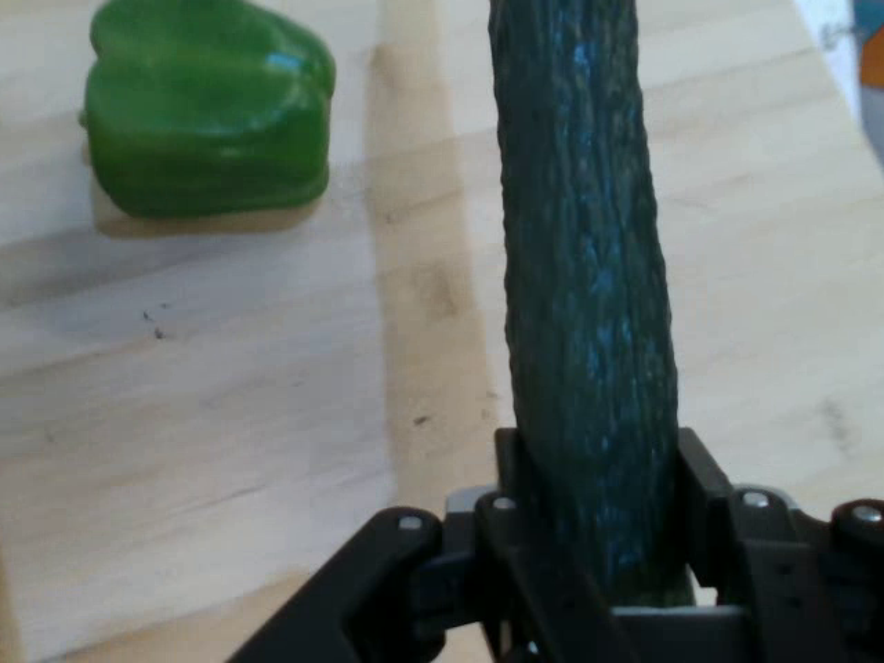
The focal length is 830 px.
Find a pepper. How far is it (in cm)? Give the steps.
Location: (207, 104)
Opposite edges: (84, 102), (329, 121)
Apparent span = sqrt((329 - 84)**2 + (121 - 102)**2) = 246 px
True span ~ 7.5 cm
Distance = focal length * true span / apparent span = 830 * 7.5 / 246 = 25.3 cm
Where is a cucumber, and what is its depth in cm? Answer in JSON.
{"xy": [586, 263], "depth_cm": 15.9}
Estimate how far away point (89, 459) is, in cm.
28.8
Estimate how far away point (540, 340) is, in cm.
16.2
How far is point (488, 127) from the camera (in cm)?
34.2
